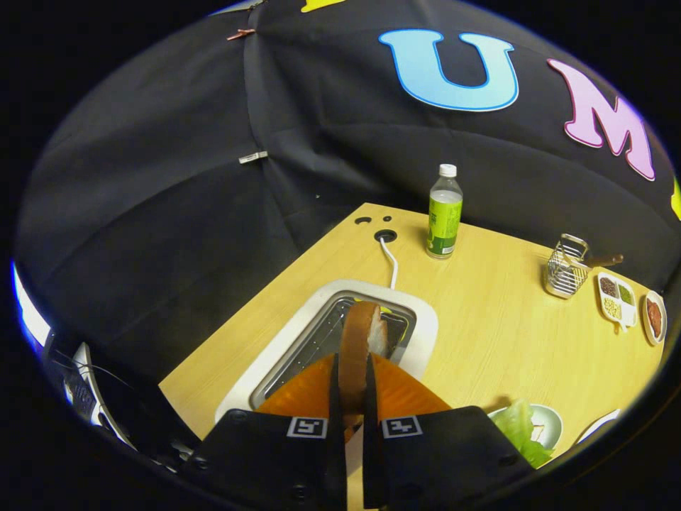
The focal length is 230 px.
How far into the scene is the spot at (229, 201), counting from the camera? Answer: 64.5 centimeters.
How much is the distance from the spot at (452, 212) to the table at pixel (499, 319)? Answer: 23.2 centimeters.
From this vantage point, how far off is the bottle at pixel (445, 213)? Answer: 38.5 centimeters.
